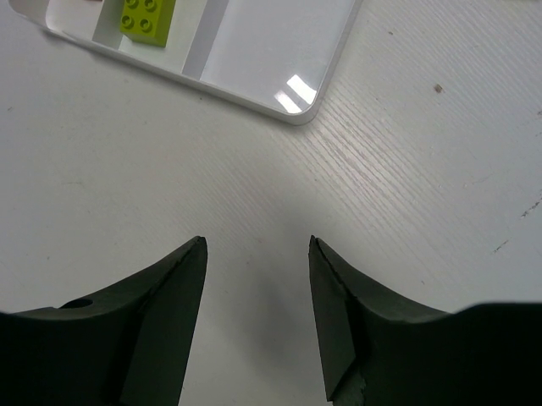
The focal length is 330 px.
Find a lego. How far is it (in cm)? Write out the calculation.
Position in the image: (146, 21)
Endpoints: (122, 16), (170, 24)
Span in pixels = √((170 − 122)² + (24 − 16)²) = 49 px
Real span ≈ 3.7 cm
Distance = focal length × real span ÷ span in pixels = 330 × 3.7 ÷ 49 = 24.9 cm
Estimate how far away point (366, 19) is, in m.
0.253
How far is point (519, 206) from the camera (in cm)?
24.3
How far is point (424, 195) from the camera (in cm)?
25.3
